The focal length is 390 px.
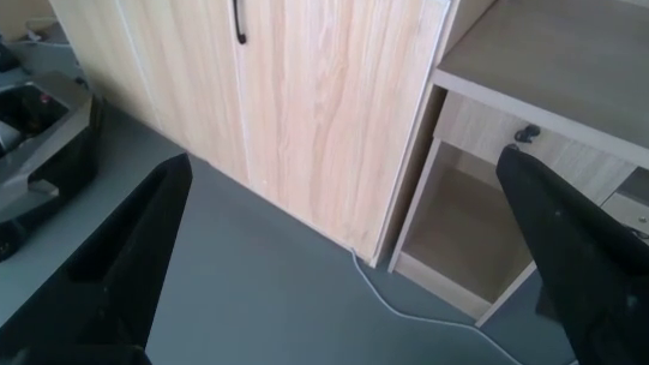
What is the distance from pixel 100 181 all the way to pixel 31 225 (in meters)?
0.218

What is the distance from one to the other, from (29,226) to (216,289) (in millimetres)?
577

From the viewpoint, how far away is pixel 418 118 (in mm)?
686

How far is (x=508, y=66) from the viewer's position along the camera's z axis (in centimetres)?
62.3

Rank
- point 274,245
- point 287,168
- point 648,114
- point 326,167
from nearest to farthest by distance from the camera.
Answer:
point 648,114, point 326,167, point 287,168, point 274,245

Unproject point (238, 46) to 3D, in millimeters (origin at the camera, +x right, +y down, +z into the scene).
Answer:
(-180, -282, 810)

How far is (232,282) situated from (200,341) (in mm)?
162

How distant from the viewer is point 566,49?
0.663 metres

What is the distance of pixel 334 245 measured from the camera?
1127mm

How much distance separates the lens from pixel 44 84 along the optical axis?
3.776 feet

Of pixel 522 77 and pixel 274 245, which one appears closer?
pixel 522 77

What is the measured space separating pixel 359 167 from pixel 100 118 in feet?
2.797

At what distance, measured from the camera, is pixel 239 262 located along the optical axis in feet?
3.535

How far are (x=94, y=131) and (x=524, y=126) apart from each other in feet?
3.700

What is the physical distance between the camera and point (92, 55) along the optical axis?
119.9 centimetres

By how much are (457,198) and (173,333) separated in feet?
2.728

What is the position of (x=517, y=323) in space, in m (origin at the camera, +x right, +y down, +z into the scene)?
(0.490, 0.360, 1.027)

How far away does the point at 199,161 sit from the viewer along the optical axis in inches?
50.11

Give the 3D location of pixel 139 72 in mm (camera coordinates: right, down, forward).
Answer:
(-529, -313, 1101)

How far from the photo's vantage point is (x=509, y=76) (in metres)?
0.607

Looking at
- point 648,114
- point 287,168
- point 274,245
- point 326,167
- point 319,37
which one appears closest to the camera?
point 648,114

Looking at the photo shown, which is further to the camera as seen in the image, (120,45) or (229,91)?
(120,45)

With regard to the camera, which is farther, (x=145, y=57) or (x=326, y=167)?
(x=145, y=57)
